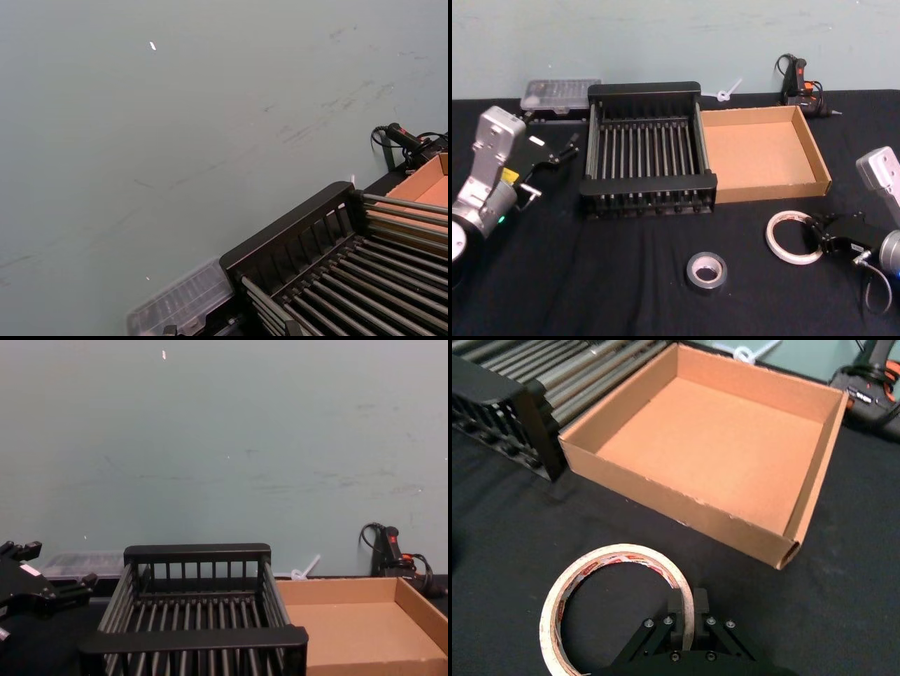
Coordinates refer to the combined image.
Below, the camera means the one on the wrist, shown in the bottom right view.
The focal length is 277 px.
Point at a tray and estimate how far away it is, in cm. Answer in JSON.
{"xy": [718, 445], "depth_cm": 27.7}
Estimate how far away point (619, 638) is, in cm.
17.2
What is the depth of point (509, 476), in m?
0.250
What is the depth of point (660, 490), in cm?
20.4
